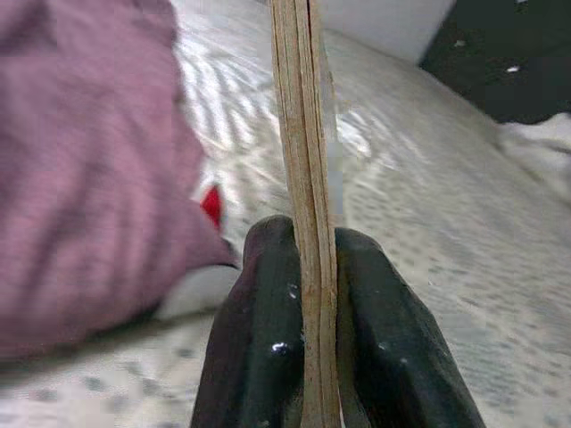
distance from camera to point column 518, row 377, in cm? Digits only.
26
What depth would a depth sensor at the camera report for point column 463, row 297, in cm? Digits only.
31
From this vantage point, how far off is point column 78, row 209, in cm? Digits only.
14
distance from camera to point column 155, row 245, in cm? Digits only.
16
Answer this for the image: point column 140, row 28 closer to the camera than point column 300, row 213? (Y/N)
N
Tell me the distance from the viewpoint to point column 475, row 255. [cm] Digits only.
38
